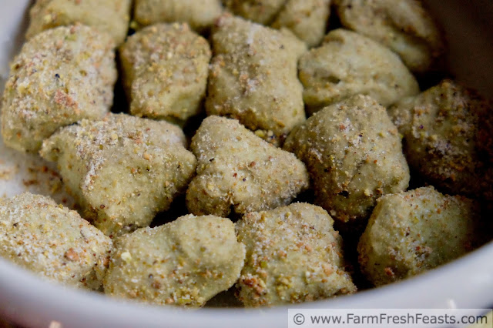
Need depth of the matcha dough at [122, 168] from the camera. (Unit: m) Roughly 0.198 metres.
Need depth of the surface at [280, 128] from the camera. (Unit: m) Roughly 0.212 metres.
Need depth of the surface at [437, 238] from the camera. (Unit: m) Roughly 0.187 metres.
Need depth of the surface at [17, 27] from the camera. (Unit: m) Roughly 0.231 metres.
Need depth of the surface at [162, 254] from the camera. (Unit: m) Roughly 0.179 metres.
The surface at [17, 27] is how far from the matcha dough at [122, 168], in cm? Roughly 6.9 centimetres.
